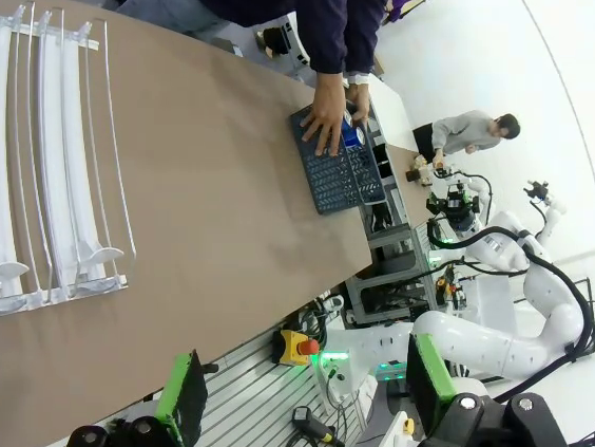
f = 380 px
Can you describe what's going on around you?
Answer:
I'm looking over a brown tabletop, where someone's hands are reaching into a dark plastic basket and a rack with white lanes and clear dividers sits off to one side. In the background there are white robot arms with black cables, and a person in a grey top is standing near another workstation.
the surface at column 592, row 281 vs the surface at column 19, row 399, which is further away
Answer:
the surface at column 592, row 281
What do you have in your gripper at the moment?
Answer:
Nothing, it's empty.
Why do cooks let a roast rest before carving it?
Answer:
So it keeps more of its juices.
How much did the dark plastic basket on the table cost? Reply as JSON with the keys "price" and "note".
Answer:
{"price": null, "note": "I can't tell what the basket cost from a photo."}
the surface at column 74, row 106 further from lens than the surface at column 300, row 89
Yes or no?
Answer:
no
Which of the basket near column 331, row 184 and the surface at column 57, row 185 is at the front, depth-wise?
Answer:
the surface at column 57, row 185
